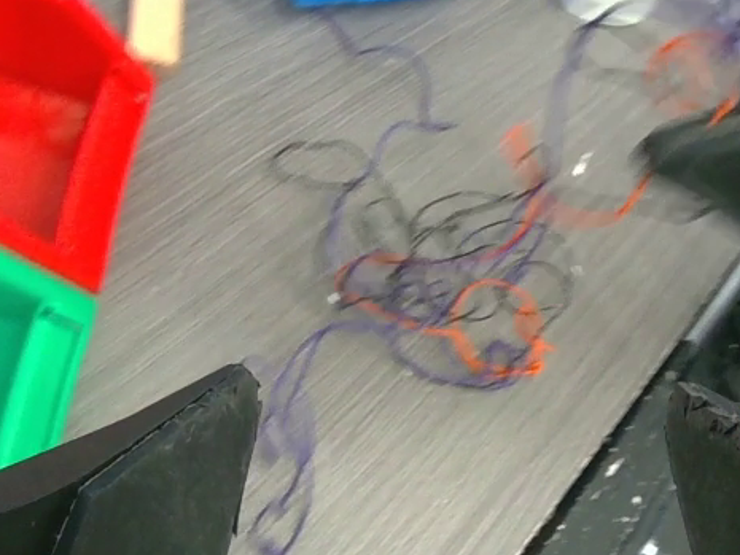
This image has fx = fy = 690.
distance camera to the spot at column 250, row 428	14.5 centimeters.
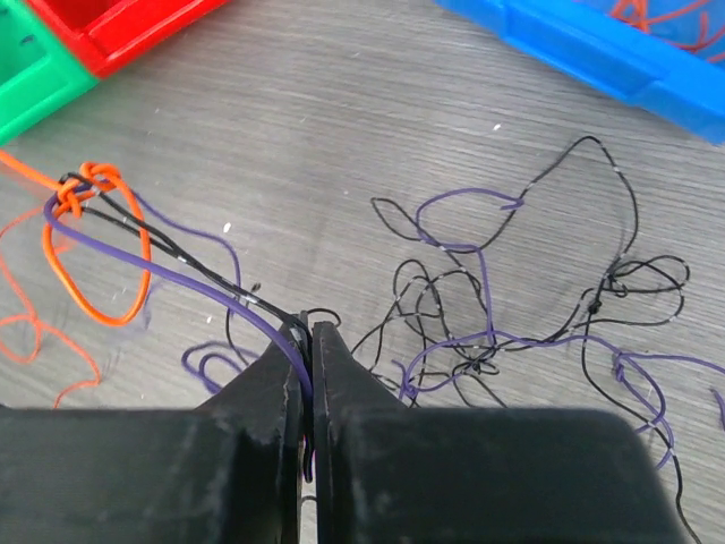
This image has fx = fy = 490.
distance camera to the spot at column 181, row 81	31.8 centimeters.
